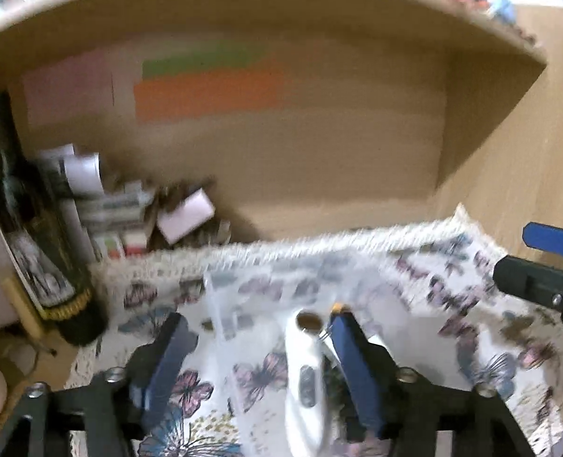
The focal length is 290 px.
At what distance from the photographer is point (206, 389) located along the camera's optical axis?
22.5cm

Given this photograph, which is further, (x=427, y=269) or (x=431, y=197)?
(x=431, y=197)

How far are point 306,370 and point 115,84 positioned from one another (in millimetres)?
413

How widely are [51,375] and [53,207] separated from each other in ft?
0.62

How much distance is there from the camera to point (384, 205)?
0.52 m

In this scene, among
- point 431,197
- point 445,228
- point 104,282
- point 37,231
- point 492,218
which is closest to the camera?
point 37,231

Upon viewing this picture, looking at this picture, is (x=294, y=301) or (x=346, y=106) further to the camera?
(x=346, y=106)

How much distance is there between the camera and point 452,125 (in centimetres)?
44.2

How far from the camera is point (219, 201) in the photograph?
1.420ft

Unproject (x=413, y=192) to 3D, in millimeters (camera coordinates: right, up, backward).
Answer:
(258, 73, -518)

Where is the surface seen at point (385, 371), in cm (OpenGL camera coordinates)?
(3.4, -4.5, -8.0)

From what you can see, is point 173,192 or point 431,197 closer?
point 173,192

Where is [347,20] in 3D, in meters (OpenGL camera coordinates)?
(0.085, 0.257, -0.281)

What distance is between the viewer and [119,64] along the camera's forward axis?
0.975 feet

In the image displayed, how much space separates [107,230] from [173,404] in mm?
203

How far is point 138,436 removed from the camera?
55mm

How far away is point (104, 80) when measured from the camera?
301 mm

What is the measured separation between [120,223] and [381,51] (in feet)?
1.47

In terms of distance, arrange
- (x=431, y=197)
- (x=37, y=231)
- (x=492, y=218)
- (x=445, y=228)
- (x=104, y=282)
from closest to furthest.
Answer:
(x=37, y=231), (x=104, y=282), (x=492, y=218), (x=445, y=228), (x=431, y=197)

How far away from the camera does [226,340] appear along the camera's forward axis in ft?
0.92

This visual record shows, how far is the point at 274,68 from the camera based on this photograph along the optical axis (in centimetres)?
36.1

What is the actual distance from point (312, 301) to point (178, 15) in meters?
0.36

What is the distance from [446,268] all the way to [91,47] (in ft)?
1.98
